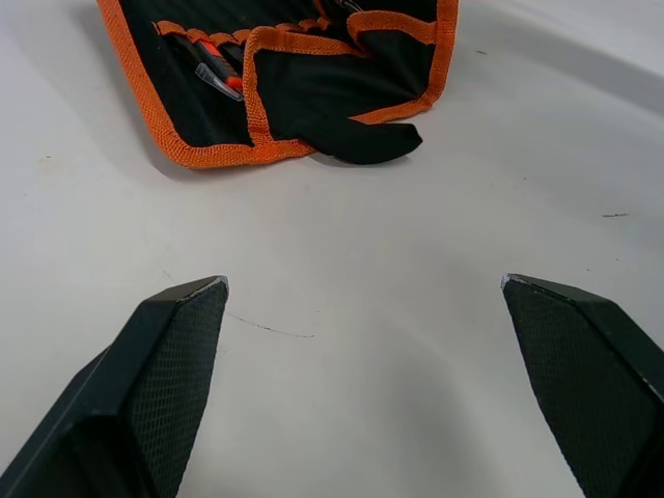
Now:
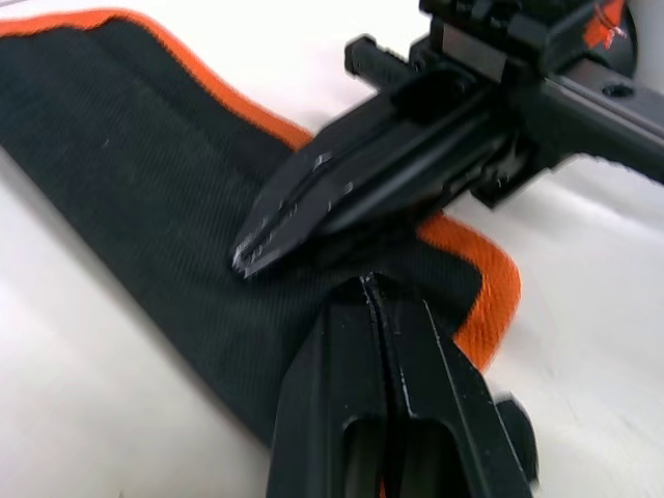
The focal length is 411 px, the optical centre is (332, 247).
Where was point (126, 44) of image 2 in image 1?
out of view
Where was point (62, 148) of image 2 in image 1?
[250, 14]
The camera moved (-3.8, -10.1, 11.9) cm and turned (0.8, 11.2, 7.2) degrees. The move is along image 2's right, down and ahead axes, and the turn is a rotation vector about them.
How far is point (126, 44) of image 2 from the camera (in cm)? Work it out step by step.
In image 1: out of view, so can't triangulate
Depth ≈ 15.2 cm
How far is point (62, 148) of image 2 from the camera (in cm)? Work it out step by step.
In image 1: (250, 14)
Lens distortion: small
Without the rotation = (250, 14) rotated by (-0.8, -11.2, -7.2) degrees = (132, 24)
Disparity in y = 24 - 148 = -124 px
Pixels from centre = 24 - 247 = -223 px
Depth = (focal length × move down - pixels from centre × move ahead) / disparity = (411 × (-10.1) - (-223) × 11.9) / (-124) = (-4151.1 - (-2653.7)) / (-124) = -1497.4 / (-124) = 12.1 cm
